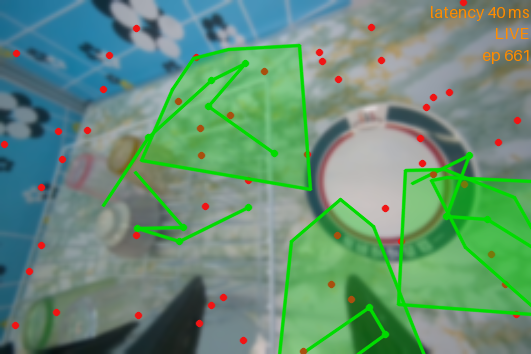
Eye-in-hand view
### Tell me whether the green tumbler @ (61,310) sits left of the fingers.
Yes

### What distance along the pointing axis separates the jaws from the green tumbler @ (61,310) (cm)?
11.5 centimeters

